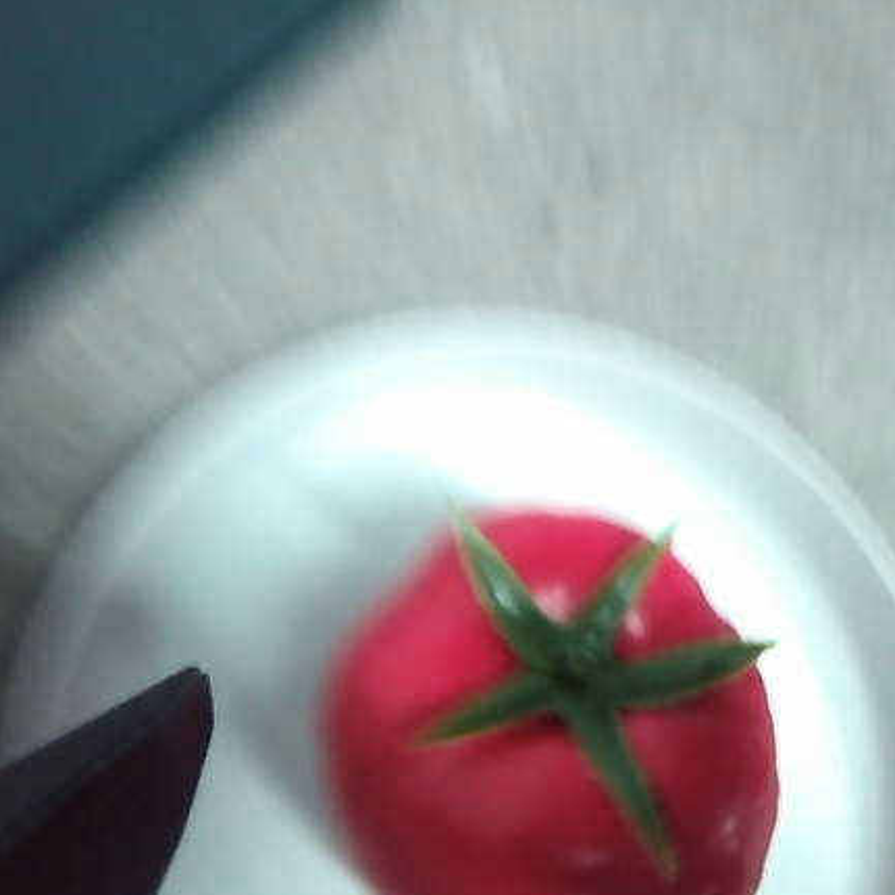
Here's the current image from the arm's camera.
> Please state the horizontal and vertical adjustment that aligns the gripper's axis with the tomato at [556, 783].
Left by 0.2 cm and down by 2.7 cm.
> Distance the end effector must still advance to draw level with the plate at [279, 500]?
8.9 cm.
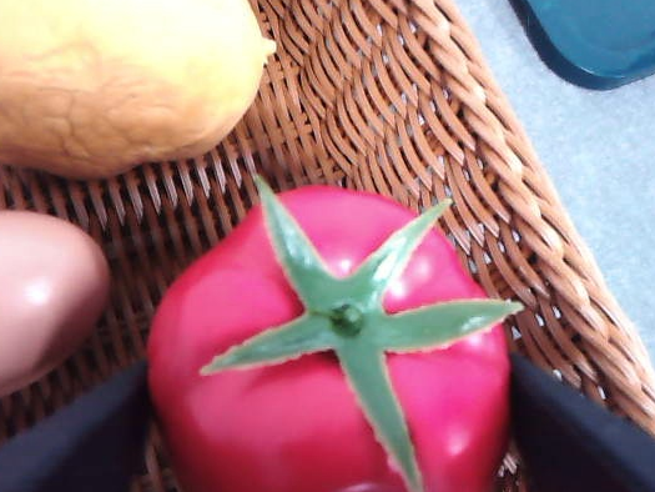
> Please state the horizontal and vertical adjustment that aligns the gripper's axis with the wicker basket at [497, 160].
Right by 4.0 cm and up by 4.0 cm.
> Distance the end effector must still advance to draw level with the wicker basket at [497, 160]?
3.2 cm.
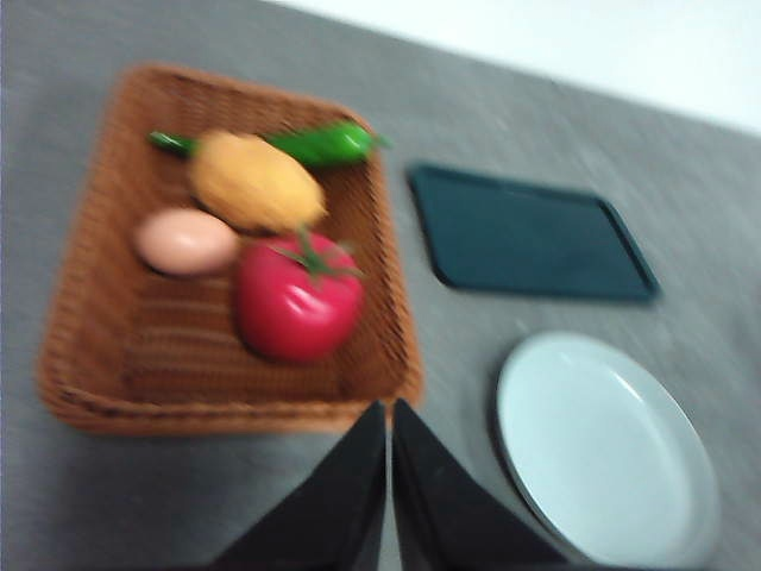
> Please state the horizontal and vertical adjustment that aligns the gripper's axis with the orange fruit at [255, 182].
Left by 9.2 cm and up by 0.9 cm.
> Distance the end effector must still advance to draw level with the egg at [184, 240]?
22.2 cm.
